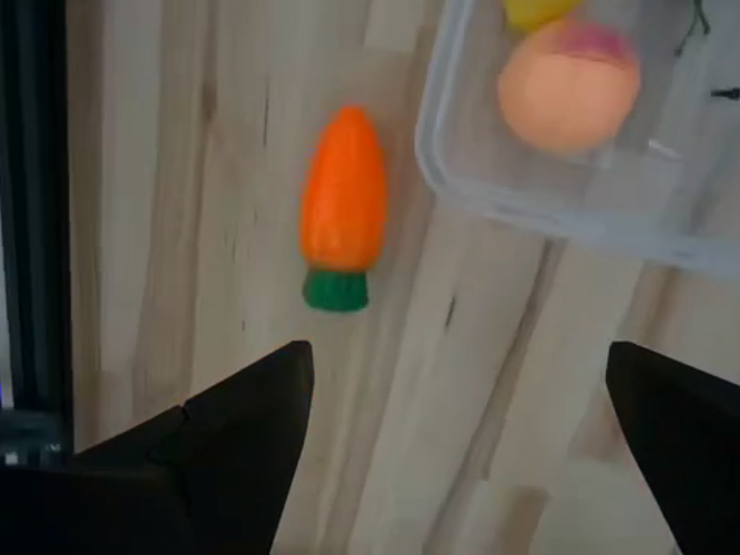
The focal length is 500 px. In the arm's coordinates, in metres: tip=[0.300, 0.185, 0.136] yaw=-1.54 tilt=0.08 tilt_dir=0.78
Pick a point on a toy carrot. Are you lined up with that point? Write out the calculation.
Toy carrot: at (344, 207)
Going straight down, the gripper lands at: (455, 241)
Error right in the picture ~ -0.048 m
Error up in the picture ~ 0.020 m
Picture right, in the arm's axes = (cos(yaw), sin(yaw)) = (cos(-1.54), sin(-1.54)) = (0.031, -1.000)
Picture up, in the arm's axes = (-sin(yaw), cos(yaw)) = (1.000, 0.031)
Move = error right * picture right + error up * picture up = -0.048 * (0.031, -1.000) + 0.020 * (1.000, 0.031) = (0.019, 0.049) m
New position = tip + move = (0.300, 0.185) + (0.019, 0.049) = (0.319, 0.234) m
Distance to move = sqrt(0.019**2 + 0.049**2) = 0.053 m
Lined up (within 0.02 m)? 0.053 >= 0.02, so no
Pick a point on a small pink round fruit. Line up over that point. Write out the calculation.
Small pink round fruit: at (571, 77)
Going straight down, the gripper lands at: (455, 241)
Error right in the picture ~ 0.039 m
Error up in the picture ~ 0.068 m
Picture right, in the arm's axes = (cos(yaw), sin(yaw)) = (cos(-1.54), sin(-1.54)) = (0.031, -1.000)
Picture up, in the arm's axes = (-sin(yaw), cos(yaw)) = (1.000, 0.031)
Move = error right * picture right + error up * picture up = 0.039 * (0.031, -1.000) + 0.068 * (1.000, 0.031) = (0.069, -0.037) m
New position = tip + move = (0.300, 0.185) + (0.069, -0.037) = (0.369, 0.148) m
Distance to move = sqrt(0.069**2 + (-0.037)**2) = 0.078 m
Lined up to begin with (within 0.02 m)? 0.078 >= 0.02, so no
